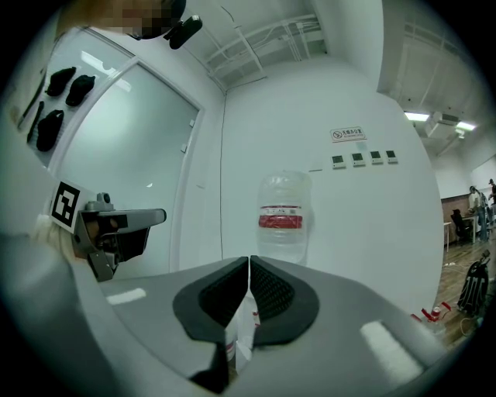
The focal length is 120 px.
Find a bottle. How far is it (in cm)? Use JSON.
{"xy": [282, 217], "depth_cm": 50.4}
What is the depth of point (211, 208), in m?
1.071
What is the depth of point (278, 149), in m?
0.878
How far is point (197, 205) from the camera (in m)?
1.077
